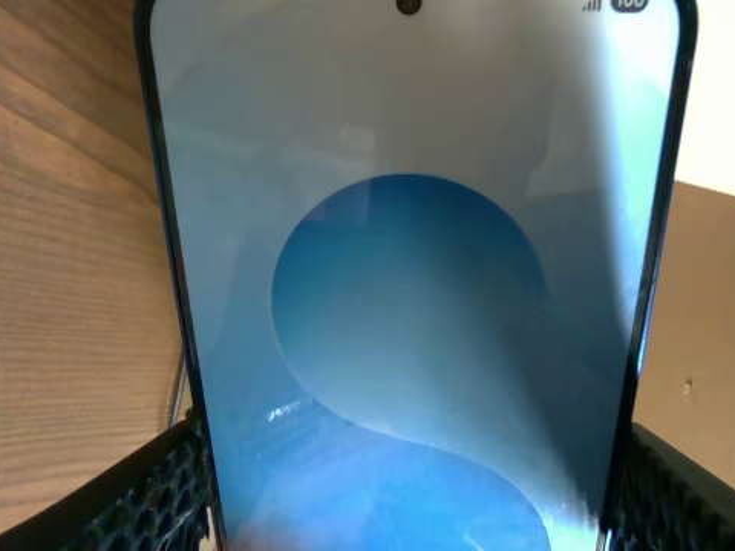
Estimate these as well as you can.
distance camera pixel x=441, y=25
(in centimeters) 6.7
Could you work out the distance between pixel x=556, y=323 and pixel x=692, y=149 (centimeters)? 72.1
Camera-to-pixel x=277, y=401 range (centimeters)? 8.7
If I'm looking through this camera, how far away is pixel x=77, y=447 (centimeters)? 30.6
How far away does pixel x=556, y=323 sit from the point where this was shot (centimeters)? 7.6
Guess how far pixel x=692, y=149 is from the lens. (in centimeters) 63.7
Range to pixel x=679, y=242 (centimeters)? 71.8
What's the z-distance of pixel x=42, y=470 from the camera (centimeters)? 29.3
